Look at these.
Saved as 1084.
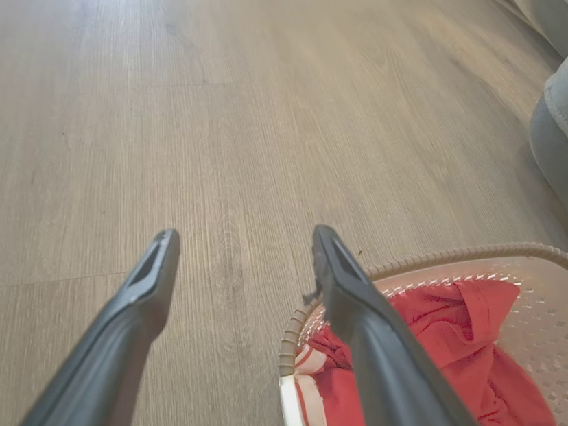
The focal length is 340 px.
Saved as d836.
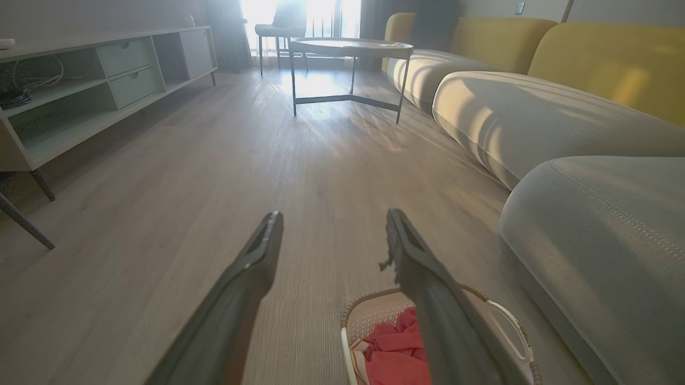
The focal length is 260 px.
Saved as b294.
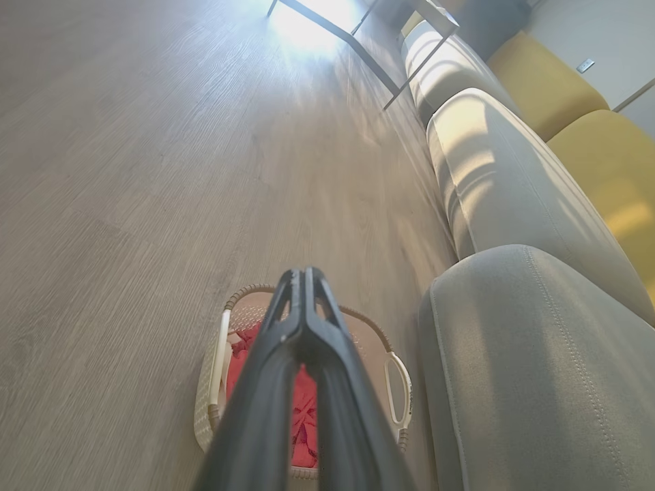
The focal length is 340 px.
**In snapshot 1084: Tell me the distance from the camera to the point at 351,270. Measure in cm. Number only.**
8.7

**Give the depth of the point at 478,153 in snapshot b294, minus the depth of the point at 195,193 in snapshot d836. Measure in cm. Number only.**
28.6

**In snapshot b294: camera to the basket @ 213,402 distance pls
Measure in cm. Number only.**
35.7

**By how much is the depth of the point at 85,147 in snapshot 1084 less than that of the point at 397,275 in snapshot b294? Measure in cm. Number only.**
49.9

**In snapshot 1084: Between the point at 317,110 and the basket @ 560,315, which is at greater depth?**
point at 317,110

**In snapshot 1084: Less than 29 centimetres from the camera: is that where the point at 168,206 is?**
no

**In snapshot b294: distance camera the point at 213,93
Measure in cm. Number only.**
94.7

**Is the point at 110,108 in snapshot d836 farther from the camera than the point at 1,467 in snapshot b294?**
yes

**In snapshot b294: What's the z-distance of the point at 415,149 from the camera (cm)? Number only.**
164.9

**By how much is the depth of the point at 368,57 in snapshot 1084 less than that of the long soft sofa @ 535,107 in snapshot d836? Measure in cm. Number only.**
32.6

